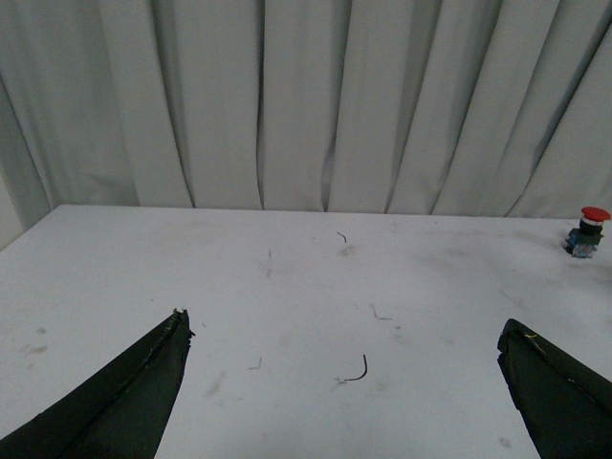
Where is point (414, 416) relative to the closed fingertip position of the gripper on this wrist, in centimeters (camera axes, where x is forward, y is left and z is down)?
(25.9, -9.4, 15.1)

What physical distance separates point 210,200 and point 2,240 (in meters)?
0.323

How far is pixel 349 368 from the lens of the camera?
40.6cm

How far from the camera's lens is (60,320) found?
17.86 inches

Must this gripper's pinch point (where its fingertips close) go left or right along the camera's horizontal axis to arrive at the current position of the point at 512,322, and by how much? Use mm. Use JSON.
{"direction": "right", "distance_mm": 43}

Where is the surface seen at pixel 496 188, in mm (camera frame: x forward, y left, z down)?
(669, -336, -81)

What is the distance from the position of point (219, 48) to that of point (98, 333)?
40.1 centimetres

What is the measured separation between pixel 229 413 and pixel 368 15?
50.7 centimetres

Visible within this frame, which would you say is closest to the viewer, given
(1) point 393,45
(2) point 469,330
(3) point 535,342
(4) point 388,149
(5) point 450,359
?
(3) point 535,342

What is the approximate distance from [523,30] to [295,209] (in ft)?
1.426

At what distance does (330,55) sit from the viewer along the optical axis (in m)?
0.538

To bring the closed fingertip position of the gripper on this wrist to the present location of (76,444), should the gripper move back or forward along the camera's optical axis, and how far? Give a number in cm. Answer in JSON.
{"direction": "back", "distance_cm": 4.3}

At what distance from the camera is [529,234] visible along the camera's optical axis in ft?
2.185

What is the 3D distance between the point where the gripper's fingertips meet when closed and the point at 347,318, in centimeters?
38.1

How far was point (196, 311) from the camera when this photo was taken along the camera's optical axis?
18.69 inches

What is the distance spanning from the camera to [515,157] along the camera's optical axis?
629 mm

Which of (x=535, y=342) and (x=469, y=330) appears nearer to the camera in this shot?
(x=535, y=342)

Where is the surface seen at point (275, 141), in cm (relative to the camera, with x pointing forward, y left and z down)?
(60.8, 4.9, -14.9)

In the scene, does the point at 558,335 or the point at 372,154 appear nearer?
the point at 558,335

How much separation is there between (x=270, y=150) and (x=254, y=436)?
423 millimetres

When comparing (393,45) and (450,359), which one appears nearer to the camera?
(450,359)

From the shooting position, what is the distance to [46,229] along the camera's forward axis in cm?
62.6

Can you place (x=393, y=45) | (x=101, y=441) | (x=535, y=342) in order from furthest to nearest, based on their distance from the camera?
1. (x=393, y=45)
2. (x=535, y=342)
3. (x=101, y=441)

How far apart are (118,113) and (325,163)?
33.9 cm

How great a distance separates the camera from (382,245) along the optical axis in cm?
61.8

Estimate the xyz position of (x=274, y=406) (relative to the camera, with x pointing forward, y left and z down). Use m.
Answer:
(0.364, 0.030, 0.165)

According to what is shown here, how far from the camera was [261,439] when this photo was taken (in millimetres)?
336
